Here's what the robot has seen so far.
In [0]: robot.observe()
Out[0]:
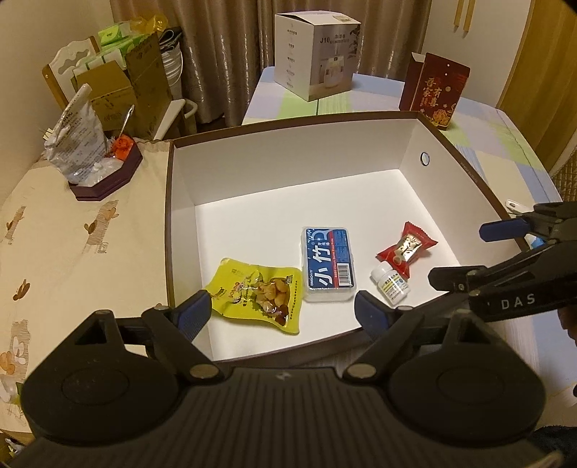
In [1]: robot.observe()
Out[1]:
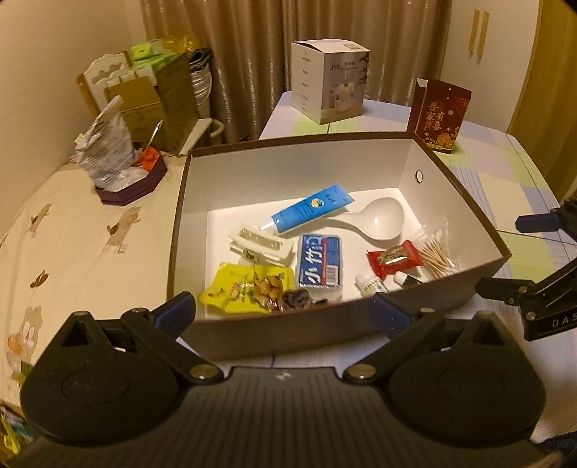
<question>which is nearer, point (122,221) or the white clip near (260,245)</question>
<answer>the white clip near (260,245)</answer>
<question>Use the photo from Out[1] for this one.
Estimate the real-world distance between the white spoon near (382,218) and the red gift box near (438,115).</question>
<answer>30.4 cm</answer>
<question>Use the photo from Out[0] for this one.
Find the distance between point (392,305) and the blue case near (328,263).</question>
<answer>9.3 cm</answer>
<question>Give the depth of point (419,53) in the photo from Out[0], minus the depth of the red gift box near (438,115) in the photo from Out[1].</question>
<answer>68.3 cm</answer>
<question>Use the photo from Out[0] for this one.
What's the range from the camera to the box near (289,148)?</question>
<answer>33.1 cm</answer>
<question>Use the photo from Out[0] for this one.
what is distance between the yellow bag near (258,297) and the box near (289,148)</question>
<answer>18.6 cm</answer>
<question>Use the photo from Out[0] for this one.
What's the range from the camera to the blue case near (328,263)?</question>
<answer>28.5 cm</answer>
